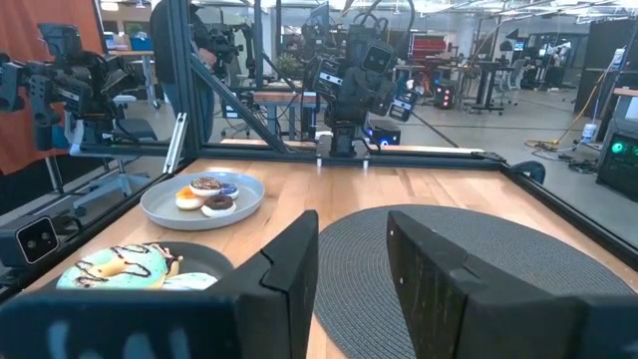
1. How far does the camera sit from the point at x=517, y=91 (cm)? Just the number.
418.0
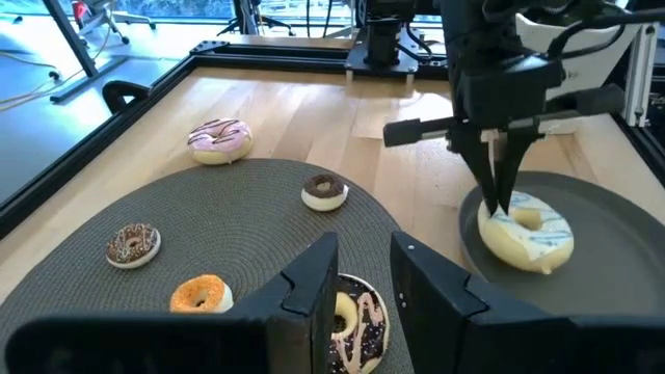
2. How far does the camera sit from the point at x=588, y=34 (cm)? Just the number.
37.7
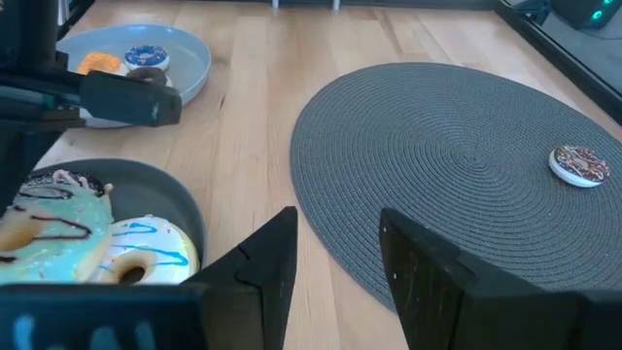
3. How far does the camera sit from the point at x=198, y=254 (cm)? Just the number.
22.0
